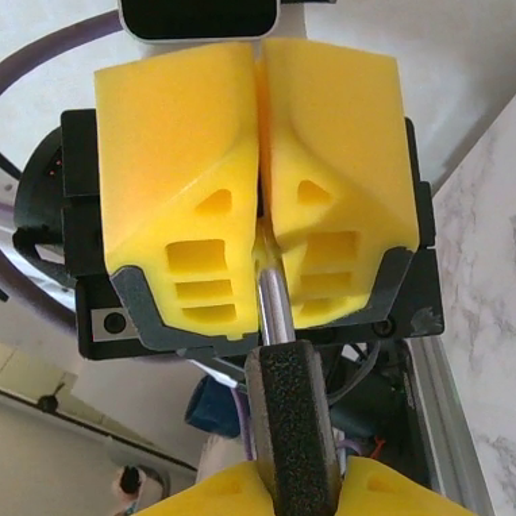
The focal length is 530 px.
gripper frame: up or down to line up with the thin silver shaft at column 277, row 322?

Up.

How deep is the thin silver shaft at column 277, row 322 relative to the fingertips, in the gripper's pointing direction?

Approx. 5 mm.

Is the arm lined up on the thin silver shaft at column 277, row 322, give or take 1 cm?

No.

